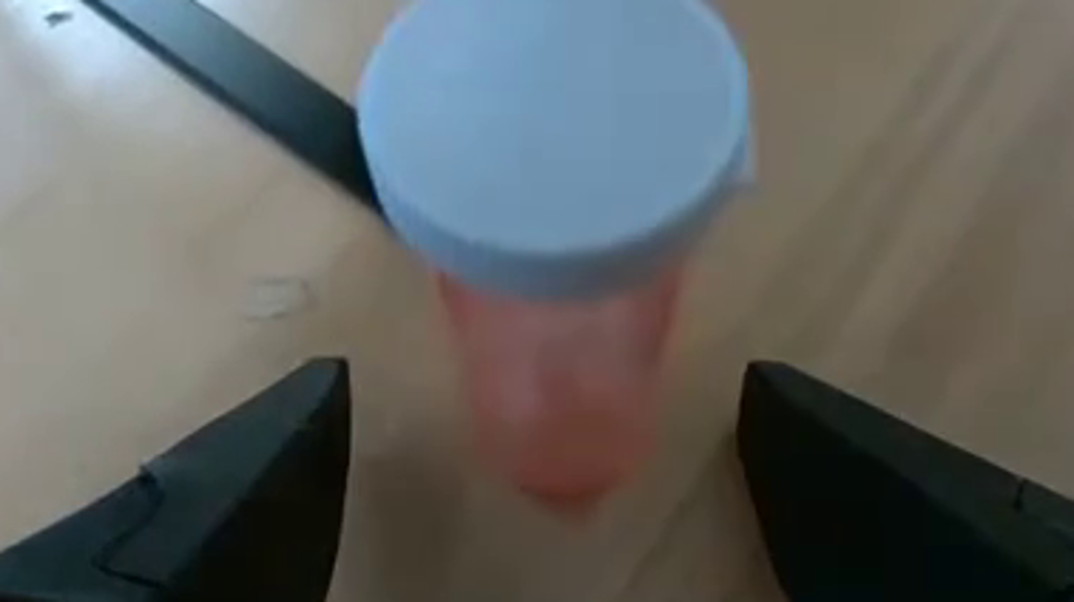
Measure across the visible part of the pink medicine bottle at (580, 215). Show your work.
Actual span ≈ 2.1 cm
Endpoints: (439, 272), (748, 149)
Span in pixels = √((748 - 439)² + (272 - 149)²) = 333 px
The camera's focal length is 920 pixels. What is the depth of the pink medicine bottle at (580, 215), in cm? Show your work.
Distance from the camera = focal length × actual span / span in pixels = 920 × 2.1 / 333 = 5.8 cm
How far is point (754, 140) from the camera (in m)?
0.129
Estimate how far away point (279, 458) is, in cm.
7.7
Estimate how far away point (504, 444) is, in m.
0.100
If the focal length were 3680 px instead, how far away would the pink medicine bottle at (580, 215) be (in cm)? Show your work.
Distance from the camera = focal length × actual span / span in pixels = 3680 × 2.1 / 333 = 23.2 cm
